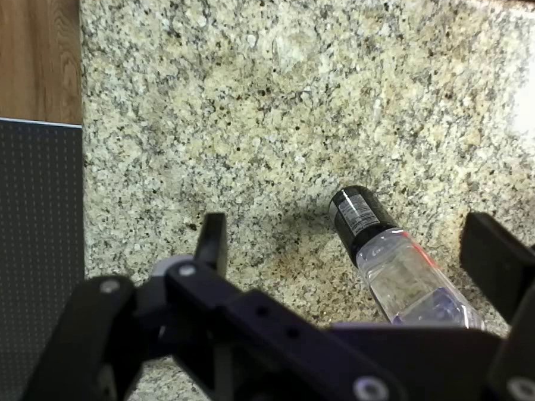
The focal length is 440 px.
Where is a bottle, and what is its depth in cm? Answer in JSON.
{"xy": [420, 300], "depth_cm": 35.7}
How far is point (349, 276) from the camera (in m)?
0.626
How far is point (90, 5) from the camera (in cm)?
43.9
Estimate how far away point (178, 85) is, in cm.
48.3
